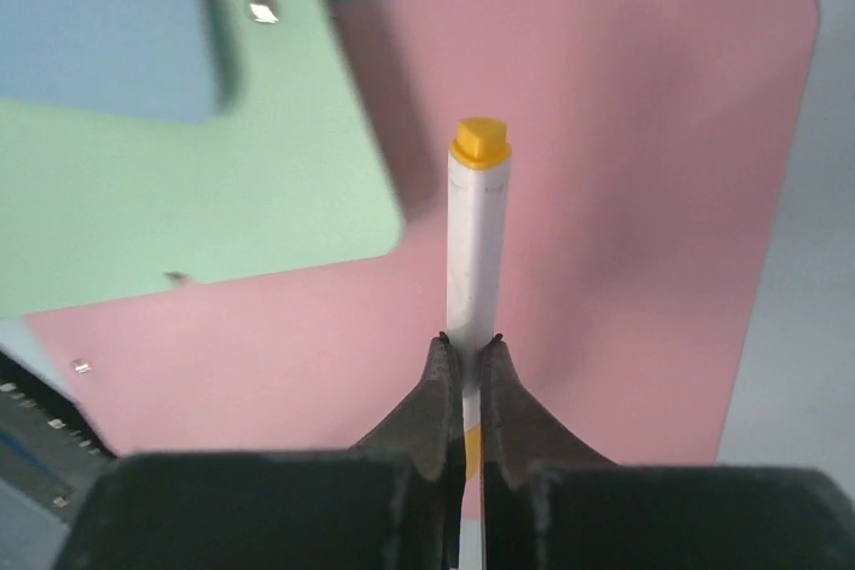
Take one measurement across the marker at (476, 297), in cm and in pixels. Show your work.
True span ≈ 1.2 cm
Edges: (447, 295), (497, 299)
Span in the image = √((497 − 447)² + (299 − 295)²) = 50 px
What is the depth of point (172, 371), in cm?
24.0
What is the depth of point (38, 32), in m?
0.157
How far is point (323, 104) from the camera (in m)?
0.144
